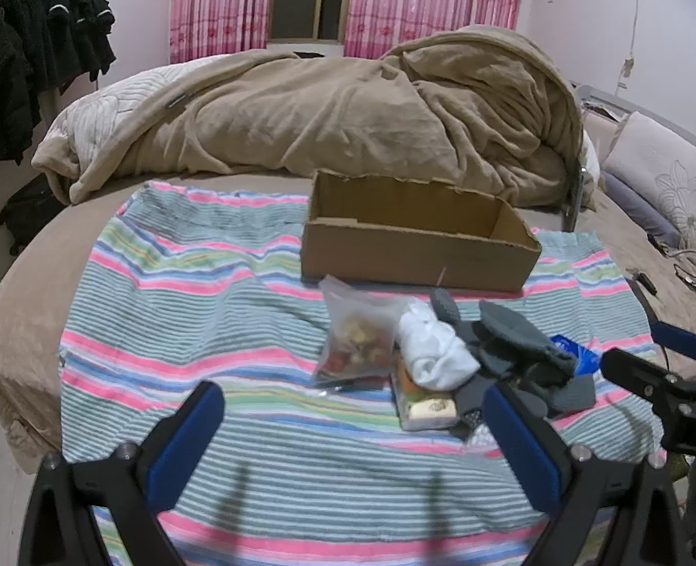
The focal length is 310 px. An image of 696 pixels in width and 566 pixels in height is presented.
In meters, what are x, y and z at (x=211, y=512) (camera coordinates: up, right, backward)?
(-0.122, -0.074, -0.122)

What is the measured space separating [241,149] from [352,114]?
214mm

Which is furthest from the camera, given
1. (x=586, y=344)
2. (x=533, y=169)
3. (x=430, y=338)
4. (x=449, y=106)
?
(x=533, y=169)

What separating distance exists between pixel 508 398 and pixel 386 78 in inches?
31.42

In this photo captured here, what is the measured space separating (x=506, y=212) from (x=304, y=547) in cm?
41.4

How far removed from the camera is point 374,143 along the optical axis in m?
0.529

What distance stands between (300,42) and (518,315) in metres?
2.990

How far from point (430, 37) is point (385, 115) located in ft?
0.885

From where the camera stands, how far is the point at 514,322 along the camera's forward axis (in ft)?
0.812

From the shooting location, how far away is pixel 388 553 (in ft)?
0.400

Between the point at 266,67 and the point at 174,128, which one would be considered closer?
the point at 174,128

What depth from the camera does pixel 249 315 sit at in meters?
0.256

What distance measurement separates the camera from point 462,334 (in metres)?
0.245

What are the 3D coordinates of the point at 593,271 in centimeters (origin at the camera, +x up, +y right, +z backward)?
(2.6, 41.5, -40.5)

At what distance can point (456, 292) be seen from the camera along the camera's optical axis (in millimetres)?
322

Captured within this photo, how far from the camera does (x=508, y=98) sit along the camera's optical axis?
497mm

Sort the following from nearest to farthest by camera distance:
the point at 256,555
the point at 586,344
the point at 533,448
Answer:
the point at 533,448
the point at 256,555
the point at 586,344

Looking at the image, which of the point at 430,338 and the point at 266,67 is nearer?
the point at 430,338

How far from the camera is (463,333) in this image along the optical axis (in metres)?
0.247

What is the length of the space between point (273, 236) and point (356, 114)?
1.007 ft

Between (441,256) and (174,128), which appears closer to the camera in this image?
(441,256)

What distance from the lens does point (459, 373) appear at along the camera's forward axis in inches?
7.89

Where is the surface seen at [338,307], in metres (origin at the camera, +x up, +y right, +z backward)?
(-0.017, -0.007, -0.215)
